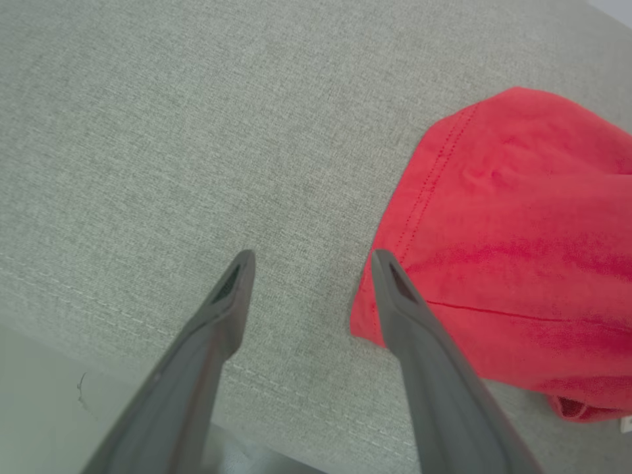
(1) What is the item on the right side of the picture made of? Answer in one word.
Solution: Fabric
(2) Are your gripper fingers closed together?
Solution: No, they're apart.
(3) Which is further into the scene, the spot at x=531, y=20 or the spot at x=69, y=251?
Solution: The spot at x=531, y=20.
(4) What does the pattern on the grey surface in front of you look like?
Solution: It has a fine, speckled texture all over.
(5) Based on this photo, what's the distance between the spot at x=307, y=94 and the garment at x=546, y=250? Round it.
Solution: Approx. 14 centimetres.
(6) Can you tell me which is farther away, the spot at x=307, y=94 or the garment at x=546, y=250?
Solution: The spot at x=307, y=94.
